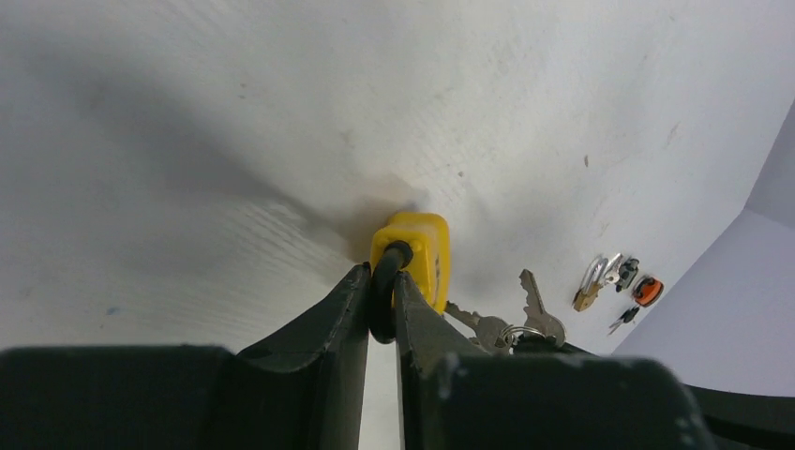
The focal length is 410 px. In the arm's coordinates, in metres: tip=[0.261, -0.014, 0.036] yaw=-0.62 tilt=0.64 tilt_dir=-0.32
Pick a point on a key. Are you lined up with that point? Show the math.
Key: at (542, 321)
Spot straight below the gripper: (335, 226)
Gap right in the image ~ 0.071 m
Gap up in the image ~ -0.050 m
Image right, in the arm's axes = (cos(yaw), sin(yaw)) = (cos(-0.62), sin(-0.62)) = (0.814, -0.581)
Image up, in the arm's axes = (-sin(yaw), cos(yaw)) = (0.581, 0.814)
Move = gap right * image right + gap up * image up = 0.071 * (0.814, -0.581) + (-0.050) * (0.581, 0.814) = (0.029, -0.082) m
Goal = tip + move = (0.261, -0.014) + (0.029, -0.082) = (0.290, -0.096) m
Length of the move = sqrt(0.029**2 + (-0.082)**2) = 0.087 m
Lined up (within 0.02 m)? 0.087 >= 0.02, so no
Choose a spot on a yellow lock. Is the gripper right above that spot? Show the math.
Yellow lock: at (418, 229)
Spot straight below the gripper: (335, 226)
Gap right in the image ~ 0.023 m
Gap up in the image ~ 0.006 m
Image right, in the arm's axes = (cos(yaw), sin(yaw)) = (cos(-0.62), sin(-0.62)) = (0.814, -0.581)
Image up, in the arm's axes = (-sin(yaw), cos(yaw)) = (0.581, 0.814)
Move = gap right * image right + gap up * image up = 0.023 * (0.814, -0.581) + 0.006 * (0.581, 0.814) = (0.022, -0.008) m
Goal = tip + move = (0.261, -0.014) + (0.022, -0.008) = (0.283, -0.022) m
Length of the move = sqrt(0.022**2 + (-0.008)**2) = 0.023 m
Lined up (within 0.02 m)? 0.023 >= 0.02, so no
